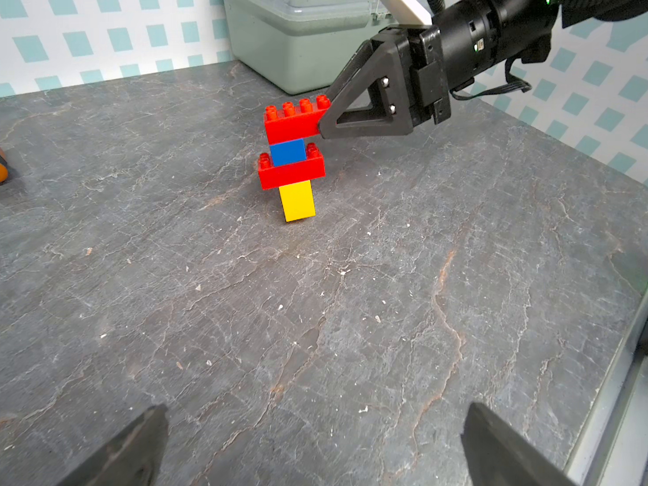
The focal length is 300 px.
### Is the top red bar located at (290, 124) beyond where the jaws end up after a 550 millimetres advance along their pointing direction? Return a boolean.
False

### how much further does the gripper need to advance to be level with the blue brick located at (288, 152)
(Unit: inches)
About 9.3 inches, forward only.

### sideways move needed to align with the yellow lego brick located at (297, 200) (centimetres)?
1.6 centimetres left or so.

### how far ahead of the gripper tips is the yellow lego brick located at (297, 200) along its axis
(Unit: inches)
9.6 inches or so.

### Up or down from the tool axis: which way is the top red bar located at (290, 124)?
It's up.

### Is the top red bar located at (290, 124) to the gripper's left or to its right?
Left for the top red bar located at (290, 124).

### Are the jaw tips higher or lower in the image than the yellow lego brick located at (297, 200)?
In the image, the jaw tips appear lower than the yellow lego brick located at (297, 200).

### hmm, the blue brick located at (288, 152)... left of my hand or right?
Left, no doubt.

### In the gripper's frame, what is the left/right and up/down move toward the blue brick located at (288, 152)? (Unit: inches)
You'd move 0.9 inches left and 1.7 inches up.

